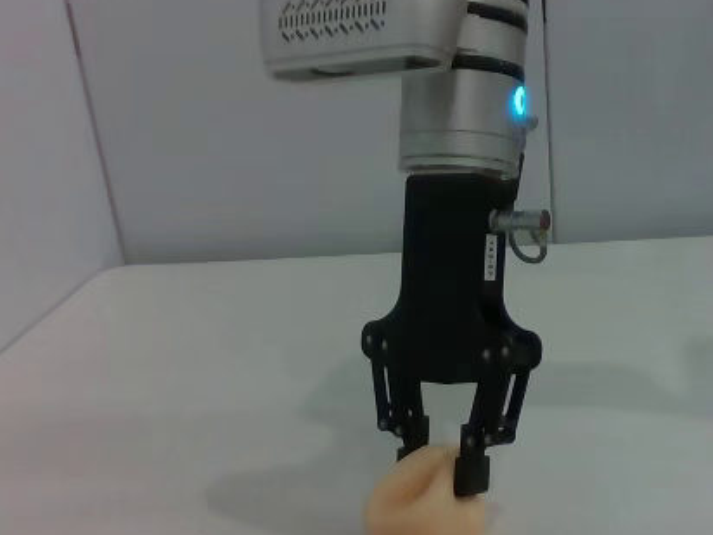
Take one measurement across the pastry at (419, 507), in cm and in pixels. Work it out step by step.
Real size ≈ 5.6 cm
Opposite edges: (366, 507), (485, 507)
Size in pixels = 485 - 366 = 119 px
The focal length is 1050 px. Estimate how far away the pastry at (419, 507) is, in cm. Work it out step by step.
Distance from the camera = focal length · real size / size in pixels = 1050 · 5.6 / 119 = 49.4 cm
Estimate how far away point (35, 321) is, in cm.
79.2
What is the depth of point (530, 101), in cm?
84.6
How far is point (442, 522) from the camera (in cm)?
47.0
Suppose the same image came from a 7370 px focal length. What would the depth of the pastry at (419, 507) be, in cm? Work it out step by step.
Distance from the camera = focal length · real size / size in pixels = 7370 · 5.6 / 119 = 346.8 cm
